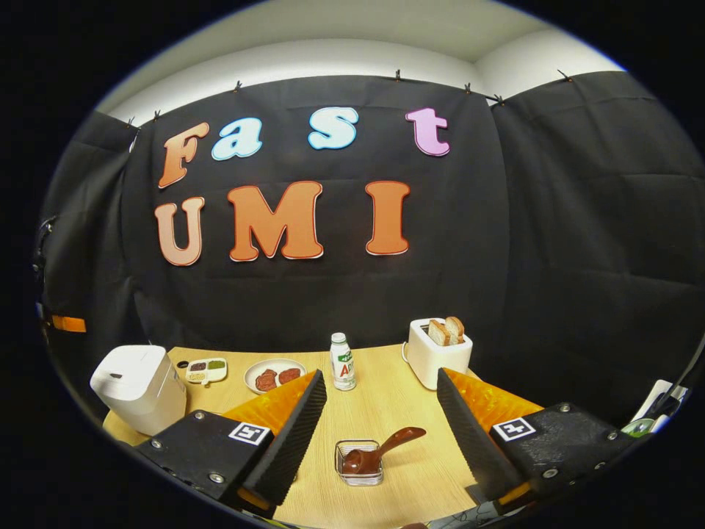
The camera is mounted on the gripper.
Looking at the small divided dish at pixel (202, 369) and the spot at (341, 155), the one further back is the spot at (341, 155).
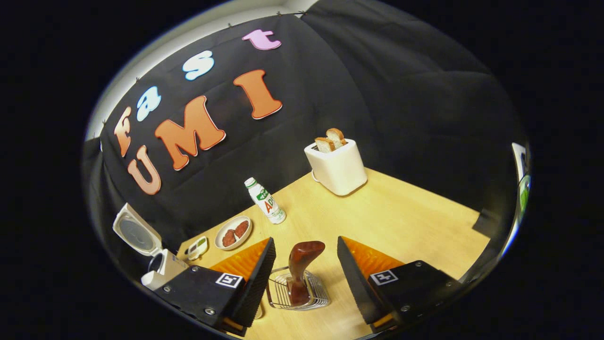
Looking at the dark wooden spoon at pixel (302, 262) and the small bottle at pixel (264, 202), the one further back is the small bottle.
